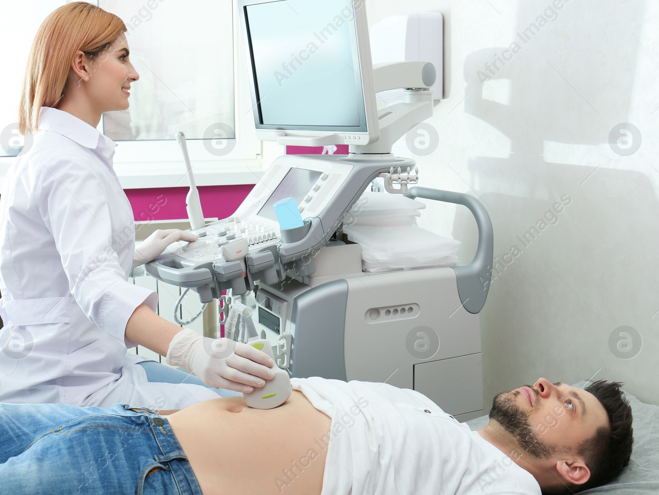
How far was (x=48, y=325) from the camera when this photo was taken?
123cm

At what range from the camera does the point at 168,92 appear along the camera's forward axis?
2768mm

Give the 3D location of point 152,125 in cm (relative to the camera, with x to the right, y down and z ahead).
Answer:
(-83, -57, 277)

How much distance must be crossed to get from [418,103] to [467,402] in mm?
857

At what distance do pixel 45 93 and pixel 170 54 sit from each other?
1.58m

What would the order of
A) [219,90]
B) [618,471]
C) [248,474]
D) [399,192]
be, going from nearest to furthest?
1. [248,474]
2. [618,471]
3. [399,192]
4. [219,90]

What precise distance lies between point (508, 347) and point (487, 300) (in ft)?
0.55

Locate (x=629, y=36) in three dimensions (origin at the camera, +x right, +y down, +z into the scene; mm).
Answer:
(725, -508, 1442)

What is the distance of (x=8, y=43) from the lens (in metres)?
2.46

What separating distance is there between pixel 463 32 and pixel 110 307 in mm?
1532

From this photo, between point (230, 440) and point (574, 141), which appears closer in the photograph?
point (230, 440)

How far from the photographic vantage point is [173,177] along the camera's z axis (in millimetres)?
2516

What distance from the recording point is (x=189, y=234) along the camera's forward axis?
1558 mm

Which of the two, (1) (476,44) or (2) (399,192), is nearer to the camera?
(2) (399,192)

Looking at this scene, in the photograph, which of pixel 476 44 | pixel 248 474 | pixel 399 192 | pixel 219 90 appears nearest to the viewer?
pixel 248 474

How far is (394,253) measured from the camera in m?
1.54

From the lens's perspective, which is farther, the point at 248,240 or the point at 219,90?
the point at 219,90

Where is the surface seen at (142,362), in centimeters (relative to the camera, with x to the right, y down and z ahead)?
(-47, 29, 149)

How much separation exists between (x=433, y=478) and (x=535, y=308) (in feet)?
2.89

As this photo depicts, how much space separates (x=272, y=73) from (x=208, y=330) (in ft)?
4.26

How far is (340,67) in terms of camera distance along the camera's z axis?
4.90 ft

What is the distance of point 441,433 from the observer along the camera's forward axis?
1161 mm

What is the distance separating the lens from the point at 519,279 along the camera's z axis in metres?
1.88
